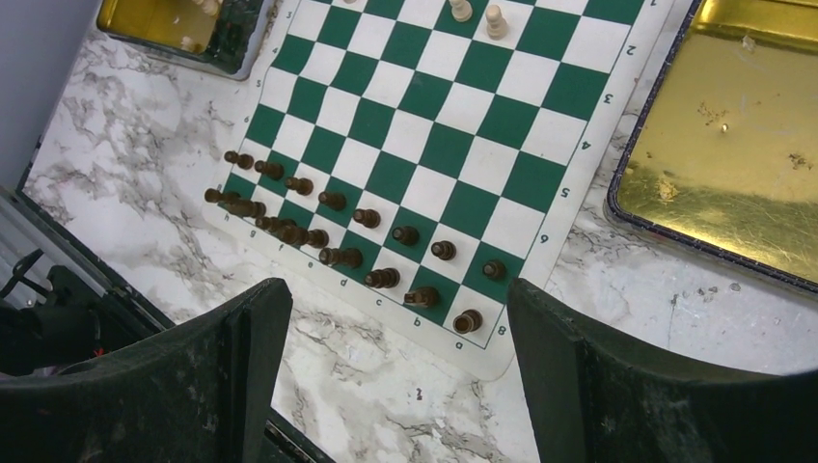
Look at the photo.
- How far are the tips of the gripper jaws from the shiny gold rectangular metal tray seen at (714, 185)? Measure in cm. Just the number.
= 23.9
- Is the chessboard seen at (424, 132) leftward or rightward of the gripper?
= right
- The chessboard: still ahead of the fingertips after they advance 30 centimeters in the direction they face? True or false?
= False.
